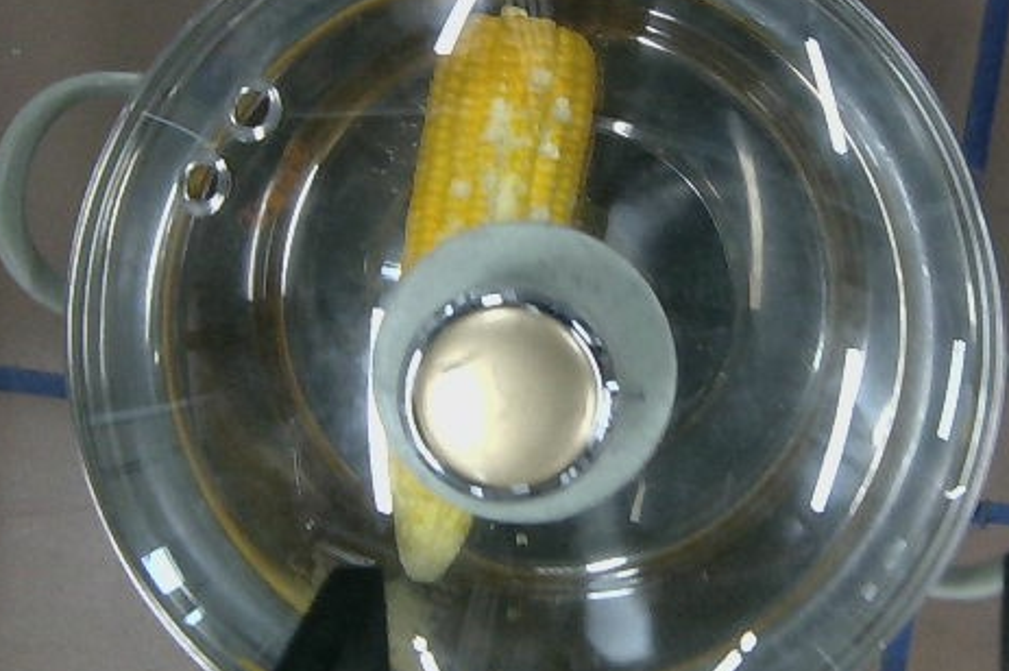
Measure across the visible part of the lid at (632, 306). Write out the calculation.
Physical span ≈ 23.5 cm
Edge pixels: (73, 306), (997, 306)
Span in the image = 997 - 73 = 924 px
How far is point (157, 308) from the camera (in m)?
0.270
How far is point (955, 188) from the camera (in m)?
0.256
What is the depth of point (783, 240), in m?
0.335
